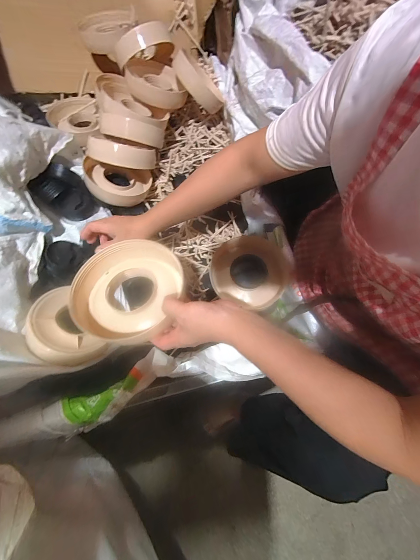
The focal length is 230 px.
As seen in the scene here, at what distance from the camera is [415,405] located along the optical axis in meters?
0.210

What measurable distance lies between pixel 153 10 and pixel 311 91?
0.739 meters

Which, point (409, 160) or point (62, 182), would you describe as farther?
point (62, 182)

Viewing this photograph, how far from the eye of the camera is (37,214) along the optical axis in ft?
1.512

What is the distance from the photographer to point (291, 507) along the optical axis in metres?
0.570

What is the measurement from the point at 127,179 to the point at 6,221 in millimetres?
292

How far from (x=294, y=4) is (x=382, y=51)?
54.0 cm

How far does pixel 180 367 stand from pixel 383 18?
18.82 inches

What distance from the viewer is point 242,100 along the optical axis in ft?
1.908

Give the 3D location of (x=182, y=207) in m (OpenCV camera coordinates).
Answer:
(-0.047, -0.124, 0.390)

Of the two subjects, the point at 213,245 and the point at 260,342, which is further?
the point at 213,245

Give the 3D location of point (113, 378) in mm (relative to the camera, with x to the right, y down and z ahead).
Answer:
(-236, 242, 563)

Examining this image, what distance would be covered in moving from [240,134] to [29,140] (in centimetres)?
46.4

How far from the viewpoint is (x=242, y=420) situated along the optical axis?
1.470ft

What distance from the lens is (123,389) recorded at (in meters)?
0.416

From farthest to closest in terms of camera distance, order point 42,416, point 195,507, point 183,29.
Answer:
point 183,29
point 195,507
point 42,416

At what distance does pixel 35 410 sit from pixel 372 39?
67.2 centimetres

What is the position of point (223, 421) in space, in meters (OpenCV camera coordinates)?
(0.035, 0.361, 0.585)

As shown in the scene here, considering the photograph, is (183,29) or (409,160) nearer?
(409,160)

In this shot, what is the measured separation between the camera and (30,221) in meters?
0.456

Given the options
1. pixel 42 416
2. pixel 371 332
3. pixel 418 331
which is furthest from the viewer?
pixel 42 416

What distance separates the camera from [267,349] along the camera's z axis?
0.258 m

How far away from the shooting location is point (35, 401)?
48.0 centimetres
